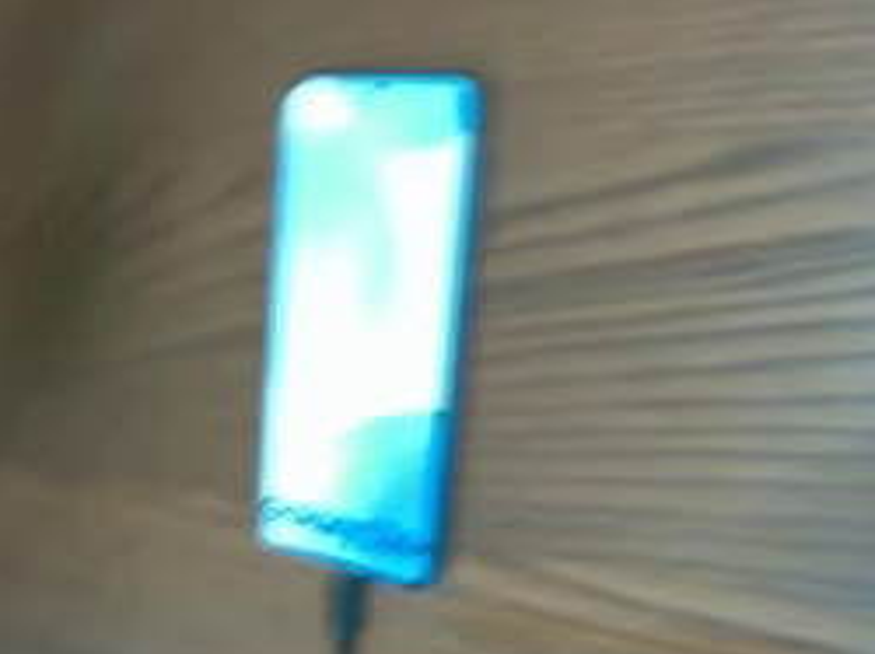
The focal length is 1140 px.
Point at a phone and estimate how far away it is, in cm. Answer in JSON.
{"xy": [372, 131], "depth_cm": 35.4}
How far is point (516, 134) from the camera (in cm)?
33.5
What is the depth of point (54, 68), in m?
0.450
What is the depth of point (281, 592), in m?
0.404
